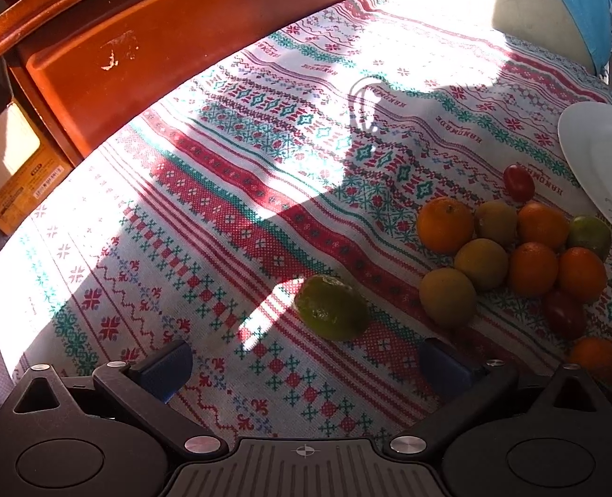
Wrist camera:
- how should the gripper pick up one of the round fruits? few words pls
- Gently, with a light grip
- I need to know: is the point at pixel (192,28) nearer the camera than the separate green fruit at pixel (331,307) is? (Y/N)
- N
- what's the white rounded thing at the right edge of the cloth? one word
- Plate
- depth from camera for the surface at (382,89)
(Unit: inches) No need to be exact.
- The surface at (382,89) has a depth from the camera of 11 inches.
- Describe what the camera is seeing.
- A gripper is over a patterned red, green and white cloth with a green fruit between its fingers and a cluster of orange, brown, red and green fruits to the right.
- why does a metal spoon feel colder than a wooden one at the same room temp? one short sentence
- Metal conducts heat away from your hand faster than wood does.
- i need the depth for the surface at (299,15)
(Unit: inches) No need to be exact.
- The camera is separated from the surface at (299,15) by 14 inches.
